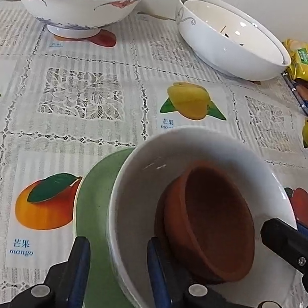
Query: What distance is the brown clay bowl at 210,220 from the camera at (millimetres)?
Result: 137mm
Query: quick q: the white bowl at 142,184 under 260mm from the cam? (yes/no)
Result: yes
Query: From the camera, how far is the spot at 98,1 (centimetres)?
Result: 21.2cm
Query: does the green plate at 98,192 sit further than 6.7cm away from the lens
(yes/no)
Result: yes
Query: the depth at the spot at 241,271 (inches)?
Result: 4.7in
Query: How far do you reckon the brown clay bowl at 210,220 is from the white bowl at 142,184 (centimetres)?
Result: 4.6cm
